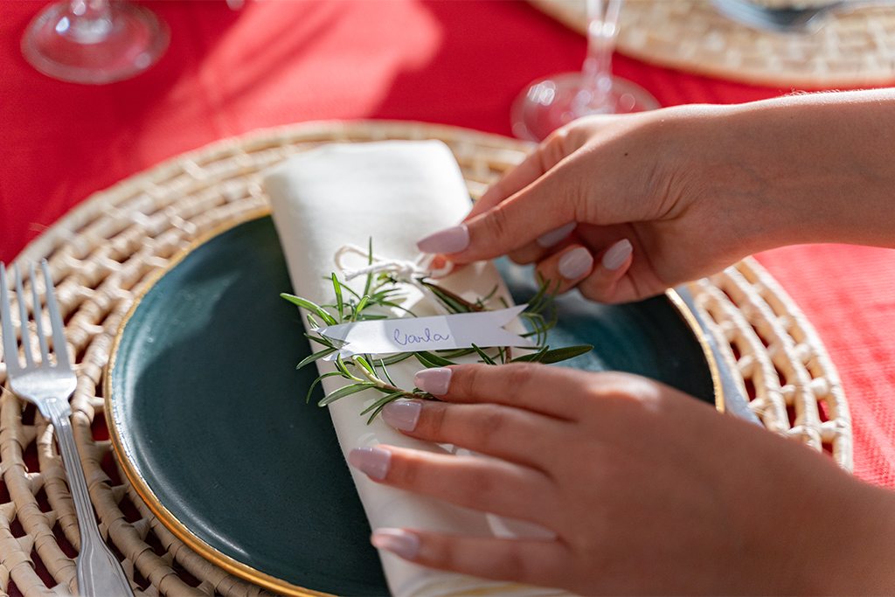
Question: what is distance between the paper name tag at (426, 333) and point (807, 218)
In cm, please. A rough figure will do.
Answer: Estimated: 19 cm.

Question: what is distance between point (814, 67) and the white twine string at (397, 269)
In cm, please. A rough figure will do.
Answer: Estimated: 35 cm.

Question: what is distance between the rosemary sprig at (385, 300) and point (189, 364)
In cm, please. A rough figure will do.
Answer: Estimated: 9 cm.

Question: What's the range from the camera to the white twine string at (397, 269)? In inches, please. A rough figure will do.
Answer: Maybe 17 in.

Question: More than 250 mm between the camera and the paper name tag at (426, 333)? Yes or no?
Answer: yes

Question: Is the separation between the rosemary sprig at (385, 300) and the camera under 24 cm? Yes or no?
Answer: no

